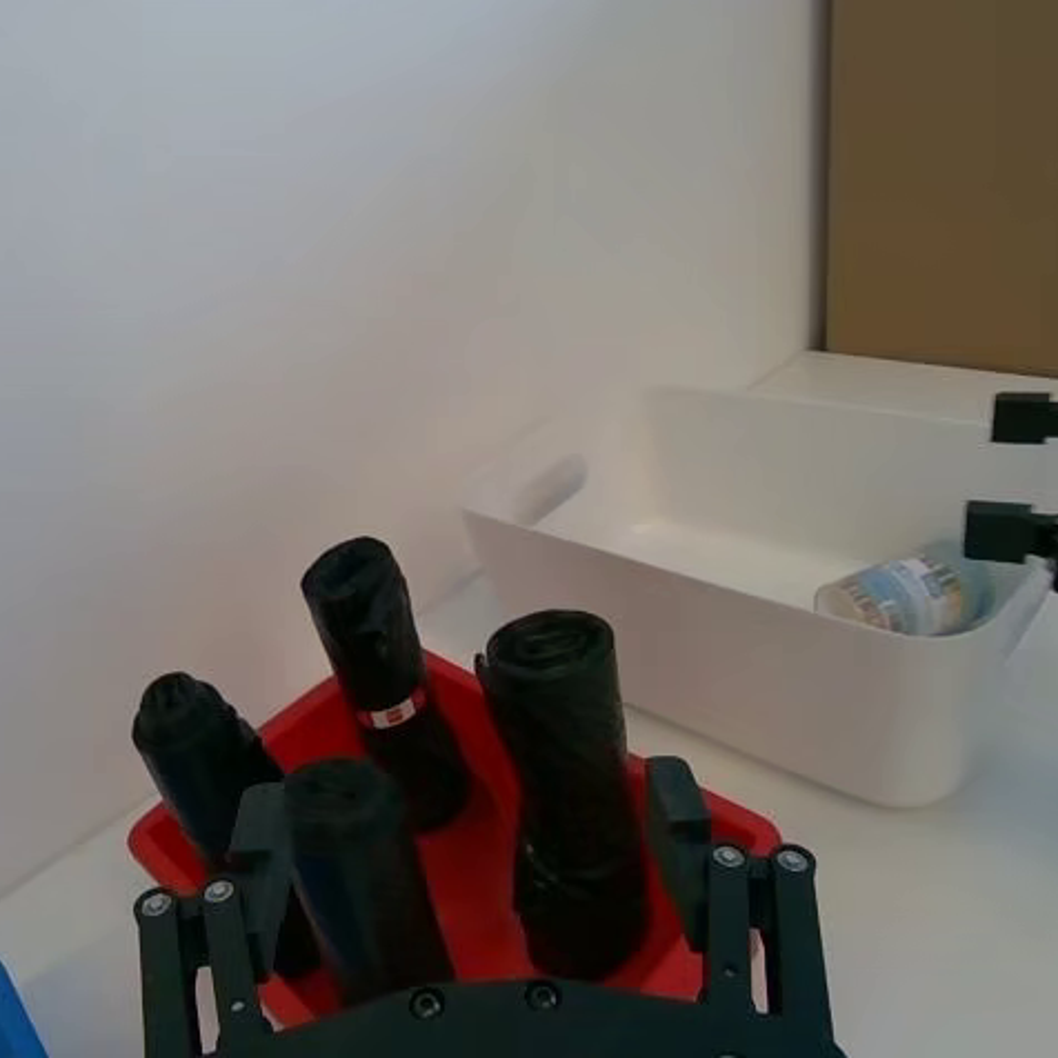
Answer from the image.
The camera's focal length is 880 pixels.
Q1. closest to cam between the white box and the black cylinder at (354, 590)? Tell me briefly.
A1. The black cylinder, I think.

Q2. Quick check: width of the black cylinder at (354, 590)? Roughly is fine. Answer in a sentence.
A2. My estimate is 0.04 m.

